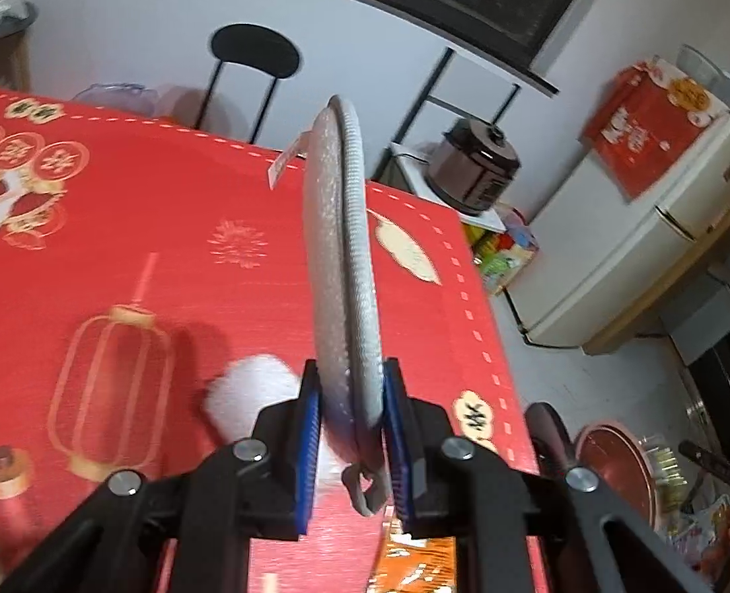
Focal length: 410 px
The camera sees the point at column 267, row 285 at a depth of 16.1 inches.
The z-distance from the camera to the point at column 336, row 508 is 11.8 inches.
Judging by eye, the point at column 48, row 511 is 7.5 inches from the camera.
Out of the point at column 478, row 199 and the point at column 128, row 274, closest to the camera is the point at column 128, row 274.
The point at column 606, row 200 is at a depth of 56.4 inches.
